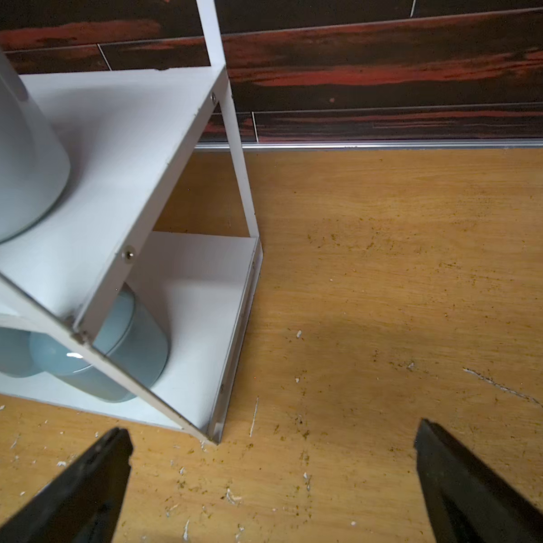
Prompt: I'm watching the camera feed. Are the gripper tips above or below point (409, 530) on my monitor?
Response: The gripper tips appear above point (409, 530) in the photo.

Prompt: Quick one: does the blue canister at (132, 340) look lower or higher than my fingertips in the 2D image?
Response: The blue canister at (132, 340) is higher in the 2D image.

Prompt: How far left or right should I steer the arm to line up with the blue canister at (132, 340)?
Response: Just about 100 mm to the left.

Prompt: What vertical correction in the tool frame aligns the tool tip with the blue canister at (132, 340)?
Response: It's 56 mm down.

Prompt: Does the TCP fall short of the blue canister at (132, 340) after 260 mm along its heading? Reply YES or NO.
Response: NO

